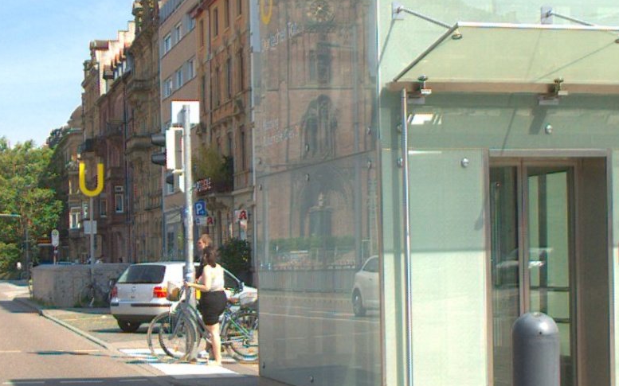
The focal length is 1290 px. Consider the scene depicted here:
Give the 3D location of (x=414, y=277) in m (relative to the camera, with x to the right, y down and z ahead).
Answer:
(0.77, 0.59, 9.46)

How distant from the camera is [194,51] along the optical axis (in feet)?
250

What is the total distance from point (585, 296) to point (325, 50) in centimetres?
286

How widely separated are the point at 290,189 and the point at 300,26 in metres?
1.46

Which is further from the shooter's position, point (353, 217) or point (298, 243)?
point (298, 243)

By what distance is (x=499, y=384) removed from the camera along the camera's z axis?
9.83m

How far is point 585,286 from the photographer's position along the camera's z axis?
417 inches

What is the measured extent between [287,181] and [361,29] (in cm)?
223

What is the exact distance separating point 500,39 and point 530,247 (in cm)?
207

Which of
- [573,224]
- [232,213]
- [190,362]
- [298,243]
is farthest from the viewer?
[232,213]

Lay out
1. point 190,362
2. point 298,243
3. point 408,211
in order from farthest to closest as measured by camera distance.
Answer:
point 190,362
point 298,243
point 408,211

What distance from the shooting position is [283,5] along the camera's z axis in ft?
39.5

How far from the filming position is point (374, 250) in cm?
982

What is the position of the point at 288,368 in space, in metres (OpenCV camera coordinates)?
(-0.20, 1.56, 11.96)

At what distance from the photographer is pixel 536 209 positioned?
1054 cm

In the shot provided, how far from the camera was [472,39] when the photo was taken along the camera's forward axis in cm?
897

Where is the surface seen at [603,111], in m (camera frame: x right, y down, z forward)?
(2.29, -0.60, 10.25)

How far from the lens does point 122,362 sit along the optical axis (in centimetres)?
1846

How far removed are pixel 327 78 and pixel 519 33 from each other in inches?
65.4

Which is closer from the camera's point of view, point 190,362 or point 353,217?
point 353,217

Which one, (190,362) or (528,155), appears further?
(190,362)

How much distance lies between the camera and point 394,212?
31.7 feet

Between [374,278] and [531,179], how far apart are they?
2.33 meters
